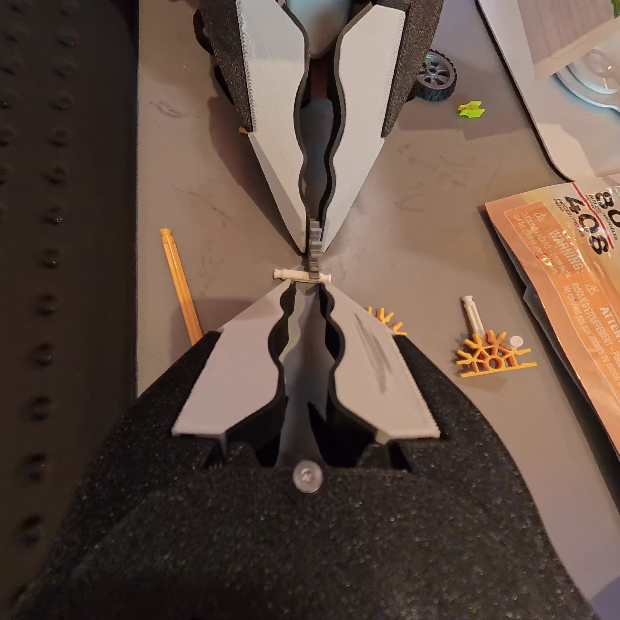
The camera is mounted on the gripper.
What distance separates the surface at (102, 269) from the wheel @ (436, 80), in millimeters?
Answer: About 272 mm.
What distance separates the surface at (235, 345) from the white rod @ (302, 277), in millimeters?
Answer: About 74 mm.
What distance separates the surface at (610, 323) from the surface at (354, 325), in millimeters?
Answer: About 182 mm.
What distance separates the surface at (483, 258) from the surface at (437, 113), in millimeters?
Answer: About 124 mm.
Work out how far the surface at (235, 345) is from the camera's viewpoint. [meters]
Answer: The camera is 0.089 m from the surface at (235, 345).
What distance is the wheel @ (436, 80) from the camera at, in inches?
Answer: It's about 8.2 in away.
